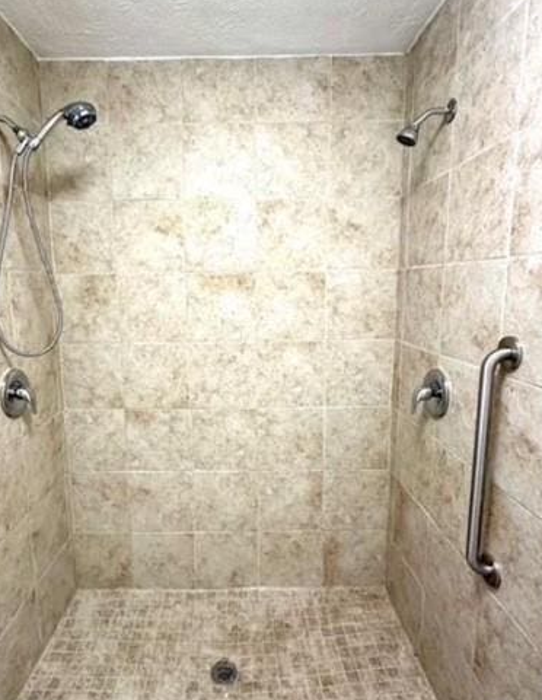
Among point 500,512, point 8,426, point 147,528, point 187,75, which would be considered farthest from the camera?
point 147,528

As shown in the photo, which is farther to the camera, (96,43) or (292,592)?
(292,592)

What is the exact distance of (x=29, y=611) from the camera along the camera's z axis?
1.30m

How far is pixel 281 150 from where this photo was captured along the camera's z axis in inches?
58.0

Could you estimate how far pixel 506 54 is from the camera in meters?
0.95

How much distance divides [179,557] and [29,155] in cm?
168

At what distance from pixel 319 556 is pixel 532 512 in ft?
3.52

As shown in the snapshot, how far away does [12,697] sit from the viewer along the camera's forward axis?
120 cm

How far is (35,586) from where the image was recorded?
1.34 m

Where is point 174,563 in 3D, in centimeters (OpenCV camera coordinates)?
(-43, 94, 169)

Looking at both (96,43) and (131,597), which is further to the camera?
(131,597)

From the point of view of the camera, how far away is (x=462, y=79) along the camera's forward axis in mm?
1130

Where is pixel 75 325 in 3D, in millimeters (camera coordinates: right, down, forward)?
(-797, -98, 1503)

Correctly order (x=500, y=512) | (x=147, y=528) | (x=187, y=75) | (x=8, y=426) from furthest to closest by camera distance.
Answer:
(x=147, y=528)
(x=187, y=75)
(x=8, y=426)
(x=500, y=512)

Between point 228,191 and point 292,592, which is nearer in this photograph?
point 228,191

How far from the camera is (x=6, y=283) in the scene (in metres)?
1.18

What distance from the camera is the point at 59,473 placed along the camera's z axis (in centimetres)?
153

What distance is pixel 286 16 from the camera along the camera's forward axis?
1214 mm

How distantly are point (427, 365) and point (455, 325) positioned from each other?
206 mm

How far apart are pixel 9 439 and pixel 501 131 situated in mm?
1640

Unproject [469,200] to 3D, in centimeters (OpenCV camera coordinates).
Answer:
(54, -41, 111)

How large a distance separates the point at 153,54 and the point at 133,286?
848 mm

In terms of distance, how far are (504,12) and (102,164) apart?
50.8 inches
